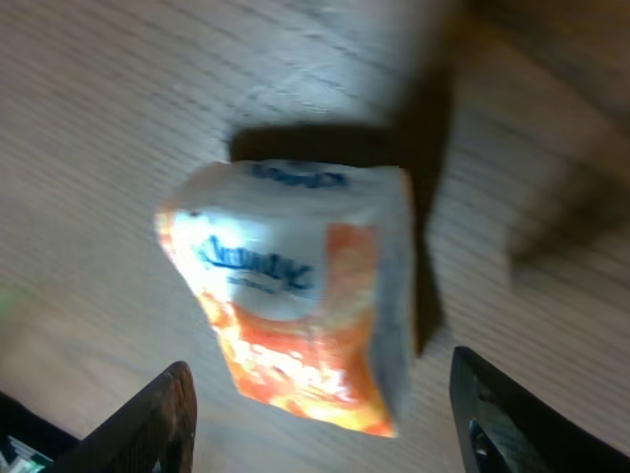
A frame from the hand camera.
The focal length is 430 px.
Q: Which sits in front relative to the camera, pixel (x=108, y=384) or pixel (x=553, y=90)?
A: Pixel (x=553, y=90).
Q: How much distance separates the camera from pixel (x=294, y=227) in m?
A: Approximately 0.082 metres.
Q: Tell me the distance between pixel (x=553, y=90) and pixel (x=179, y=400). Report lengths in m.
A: Approximately 0.095 metres.
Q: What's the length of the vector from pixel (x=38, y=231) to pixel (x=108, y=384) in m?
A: Approximately 0.114 metres.
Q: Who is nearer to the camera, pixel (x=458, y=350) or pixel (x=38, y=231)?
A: Pixel (x=458, y=350).
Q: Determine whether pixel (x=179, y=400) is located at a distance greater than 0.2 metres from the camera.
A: No.
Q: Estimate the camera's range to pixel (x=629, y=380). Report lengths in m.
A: Approximately 0.112 metres.
